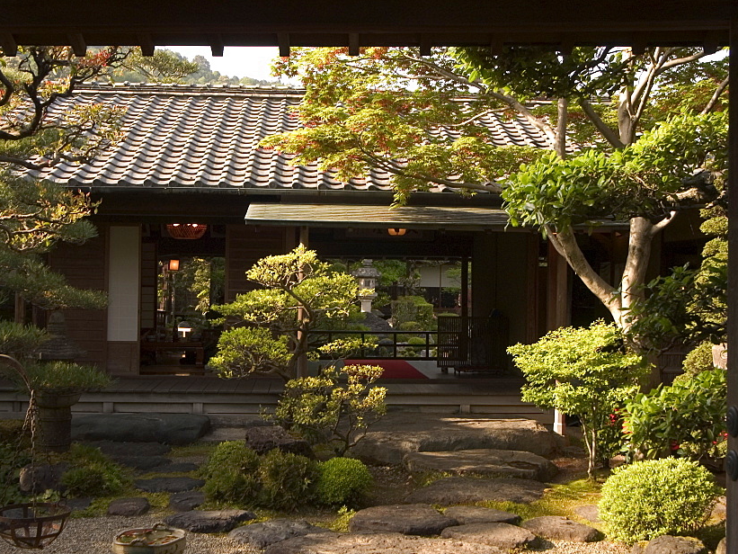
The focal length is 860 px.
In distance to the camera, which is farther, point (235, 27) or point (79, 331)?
point (79, 331)

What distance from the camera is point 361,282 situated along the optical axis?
79.7 ft

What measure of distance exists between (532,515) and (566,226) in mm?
2805

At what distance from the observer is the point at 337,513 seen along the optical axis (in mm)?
7229

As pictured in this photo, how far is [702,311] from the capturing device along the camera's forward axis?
556cm

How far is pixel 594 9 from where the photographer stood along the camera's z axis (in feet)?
10.0

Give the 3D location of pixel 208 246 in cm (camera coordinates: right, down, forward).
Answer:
(-286, -54, 1525)

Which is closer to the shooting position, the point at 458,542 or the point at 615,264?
the point at 458,542

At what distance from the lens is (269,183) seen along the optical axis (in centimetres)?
1117

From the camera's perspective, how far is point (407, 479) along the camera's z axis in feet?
27.8

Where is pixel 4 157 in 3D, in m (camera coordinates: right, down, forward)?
(-3.10, -1.01, 7.23)

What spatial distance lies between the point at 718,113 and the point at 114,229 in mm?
8389

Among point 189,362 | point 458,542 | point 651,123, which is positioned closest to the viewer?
point 458,542

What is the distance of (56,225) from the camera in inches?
297

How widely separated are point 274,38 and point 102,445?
292 inches

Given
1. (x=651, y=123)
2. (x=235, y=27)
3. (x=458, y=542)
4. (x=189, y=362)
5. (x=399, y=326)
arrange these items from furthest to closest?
(x=399, y=326) → (x=189, y=362) → (x=651, y=123) → (x=458, y=542) → (x=235, y=27)

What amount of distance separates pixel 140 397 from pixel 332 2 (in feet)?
28.2

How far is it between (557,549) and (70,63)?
522 cm

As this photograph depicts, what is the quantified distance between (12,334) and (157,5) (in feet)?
16.0

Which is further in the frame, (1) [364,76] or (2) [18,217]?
(1) [364,76]

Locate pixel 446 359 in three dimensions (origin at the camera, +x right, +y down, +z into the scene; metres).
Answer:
(1.22, 1.30, 13.61)

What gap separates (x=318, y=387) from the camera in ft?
27.4

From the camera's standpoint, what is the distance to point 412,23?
10.00ft
